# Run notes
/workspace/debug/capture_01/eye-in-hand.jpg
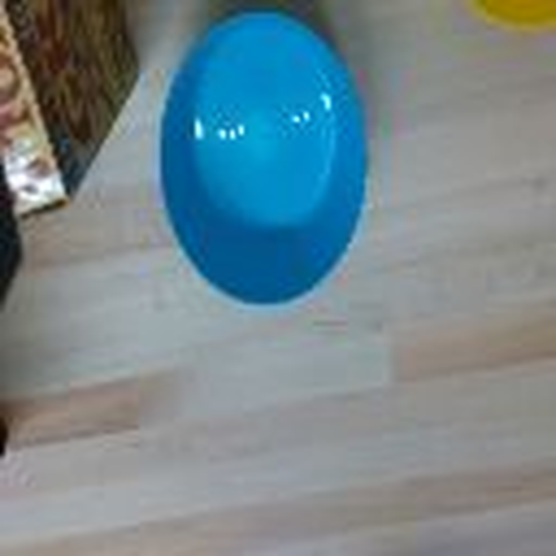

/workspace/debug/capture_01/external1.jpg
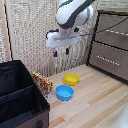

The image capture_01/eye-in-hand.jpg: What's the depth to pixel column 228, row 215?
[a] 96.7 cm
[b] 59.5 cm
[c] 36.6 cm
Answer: c
